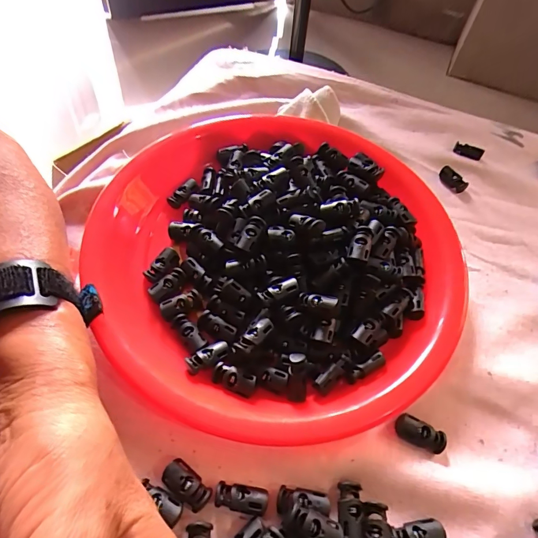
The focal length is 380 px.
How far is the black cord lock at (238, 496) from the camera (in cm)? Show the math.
Edges: (215, 493), (268, 503)
True size ≈ 2.9 cm
Size in pixels = √((268 - 215)² + (503 - 493)²) = 54 px
Depth = focal length × true size / size in pixels = 380 × 2.9 / 54 = 20.4 cm
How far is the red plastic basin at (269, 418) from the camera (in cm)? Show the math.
Edges: (82, 280), (469, 280)
True size ≈ 27.3 cm
Size in pixels = 469 - 82 = 387 px
Depth = focal length × true size / size in pixels = 380 × 27.3 / 387 = 26.8 cm
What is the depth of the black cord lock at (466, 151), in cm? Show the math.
Edges: (454, 146), (482, 156)
True size ≈ 3.1 cm
Size in pixels = √((482 - 454)² + (156 - 146)²) = 30 px
Depth = focal length × true size / size in pixels = 380 × 3.1 / 30 = 39.3 cm
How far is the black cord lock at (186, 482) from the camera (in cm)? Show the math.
Edges: (166, 465), (205, 504)
True size ≈ 2.9 cm
Size in pixels = √((205 - 166)² + (504 - 465)²) = 55 px
Depth = focal length × true size / size in pixels = 380 × 2.9 / 55 = 20.0 cm
